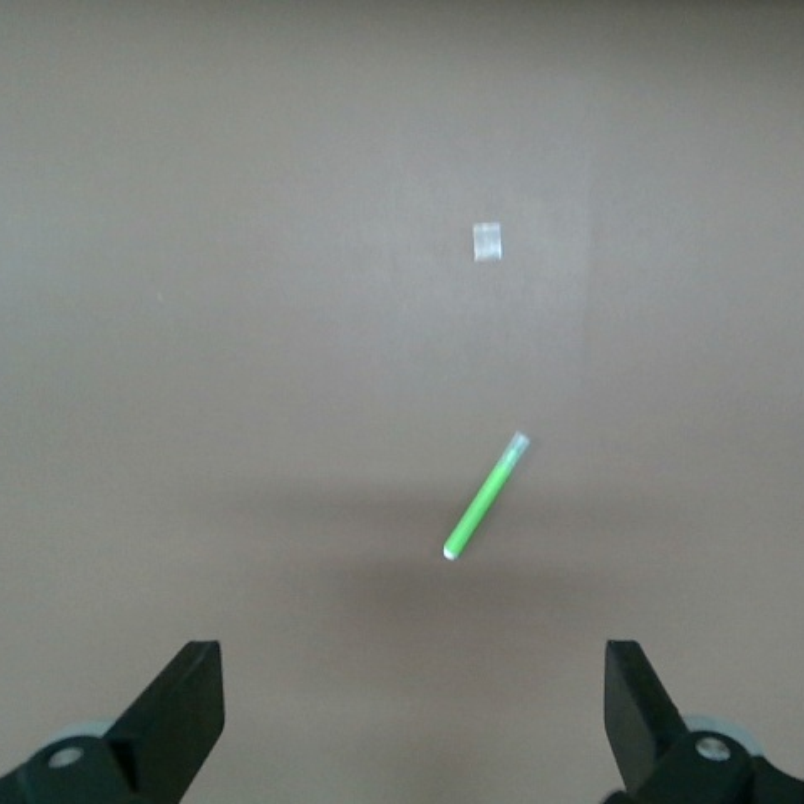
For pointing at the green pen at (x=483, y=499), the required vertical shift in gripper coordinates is down.
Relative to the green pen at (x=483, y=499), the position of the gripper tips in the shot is lower.
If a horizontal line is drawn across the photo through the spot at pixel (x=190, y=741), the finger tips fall above it.
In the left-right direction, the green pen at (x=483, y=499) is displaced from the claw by 3cm to the right.
